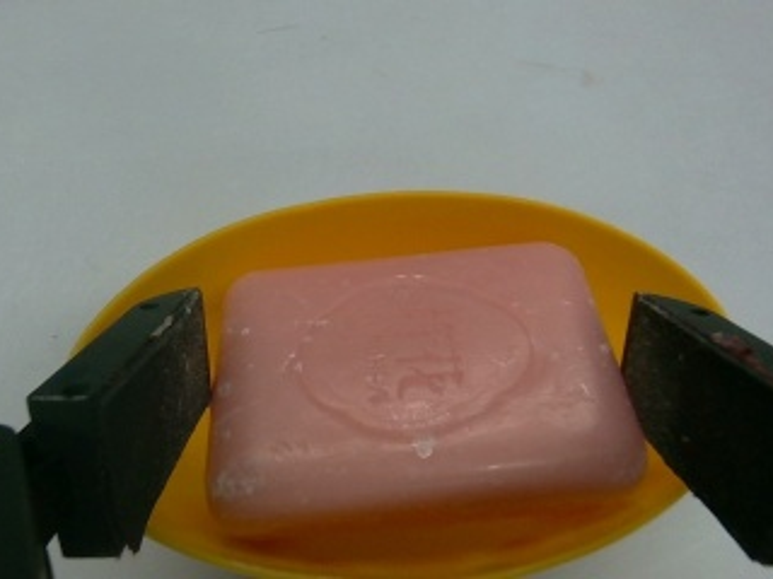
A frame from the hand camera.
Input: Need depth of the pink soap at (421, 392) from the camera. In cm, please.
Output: 9.6 cm, roughly.
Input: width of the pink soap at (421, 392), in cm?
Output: Approximately 4.8 cm.
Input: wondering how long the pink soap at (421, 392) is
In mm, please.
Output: 71 mm or so.
